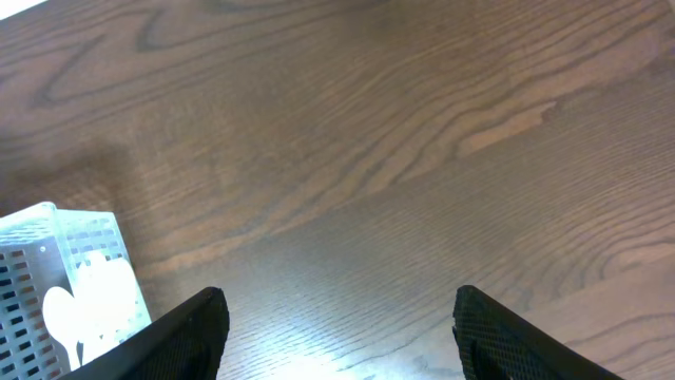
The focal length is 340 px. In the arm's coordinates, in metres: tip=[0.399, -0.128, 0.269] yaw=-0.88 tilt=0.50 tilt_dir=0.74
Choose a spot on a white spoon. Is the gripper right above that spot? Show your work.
White spoon: at (59, 310)
Where the gripper would land: (342, 238)
Gap right in the image ≈ -0.304 m
Gap up in the image ≈ -0.081 m
Image right, in the arm's axes = (cos(yaw), sin(yaw)) = (cos(-0.88), sin(-0.88)) = (0.637, -0.771)
Image up, in the arm's axes = (-sin(yaw), cos(yaw)) = (0.771, 0.637)
Move = gap right * image right + gap up * image up = -0.304 * (0.637, -0.771) + (-0.081) * (0.771, 0.637) = (-0.256, 0.183) m
New position = tip + move = (0.399, -0.128) + (-0.256, 0.183) = (0.143, 0.055) m
Distance to move = sqrt((-0.256)^2 + 0.183^2) = 0.315 m
Lined up (within 0.02 m)? 0.315 >= 0.02, so no
